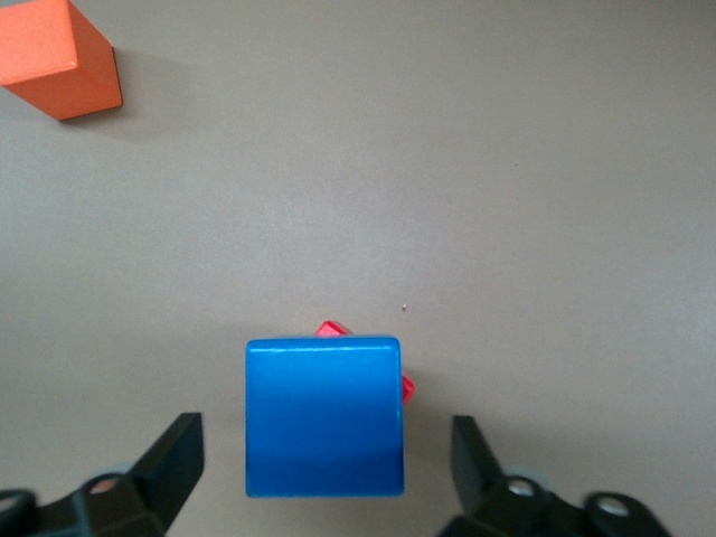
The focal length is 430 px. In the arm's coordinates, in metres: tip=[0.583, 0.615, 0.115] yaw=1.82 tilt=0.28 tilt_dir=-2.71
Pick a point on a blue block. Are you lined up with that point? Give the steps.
Blue block: pixel (322, 415)
Going straight down, the gripper lands at: (332, 427)
Offset right in the image ~ 0.002 m
Offset up in the image ~ 0.011 m
Image right, in the arm's axes = (cos(yaw), sin(yaw)) = (cos(1.82), sin(1.82)) = (-0.247, 0.969)
Image up, in the arm's axes = (-sin(yaw), cos(yaw)) = (-0.969, -0.247)
Move = offset right * image right + offset up * image up = 0.002 * (-0.247, 0.969) + 0.011 * (-0.969, -0.247) = (-0.011, -0.001) m
New position = tip + move = (0.583, 0.615) + (-0.011, -0.001) = (0.572, 0.614) m
Distance to move = sqrt((-0.011)**2 + (-0.001)**2) = 0.011 m
Lined up (within 0.02 m)? 0.011 < 0.02, so yes
